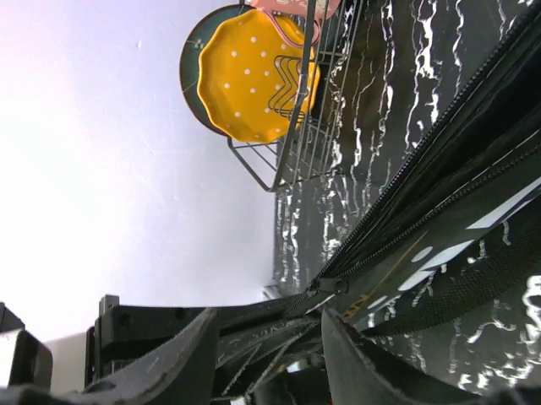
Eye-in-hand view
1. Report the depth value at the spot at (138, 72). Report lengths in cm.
roughly 45 cm
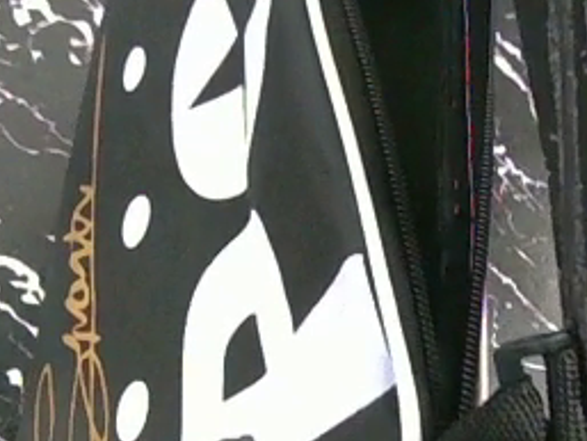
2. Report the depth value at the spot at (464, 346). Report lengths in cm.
roughly 15 cm
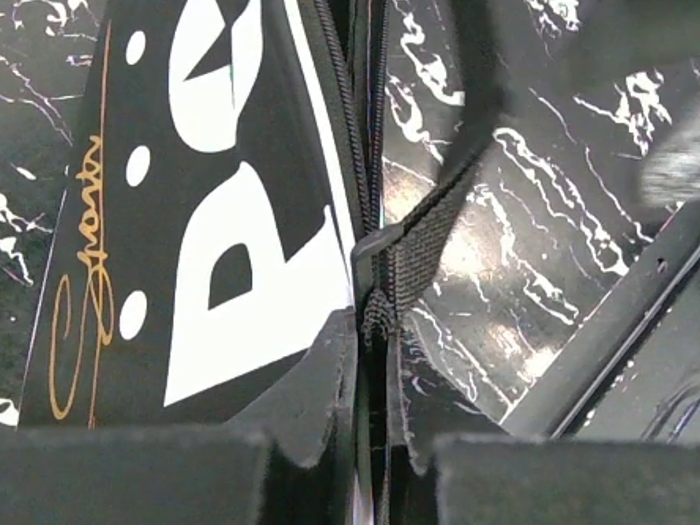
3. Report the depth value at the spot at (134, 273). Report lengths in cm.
roughly 23 cm
